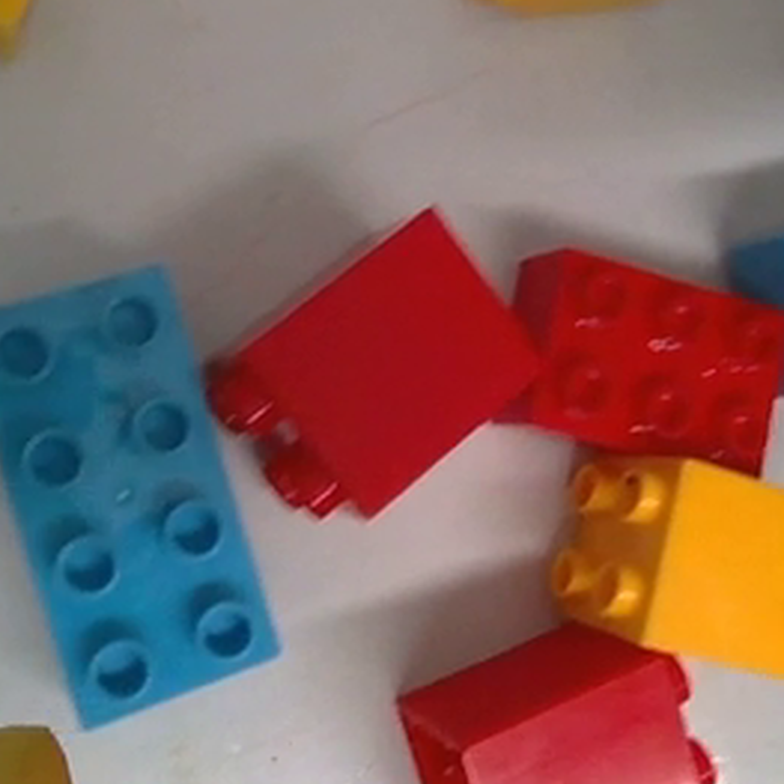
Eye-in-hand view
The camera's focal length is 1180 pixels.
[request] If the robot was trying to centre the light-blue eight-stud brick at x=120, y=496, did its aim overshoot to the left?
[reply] no
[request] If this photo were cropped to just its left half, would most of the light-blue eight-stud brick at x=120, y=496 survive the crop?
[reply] yes
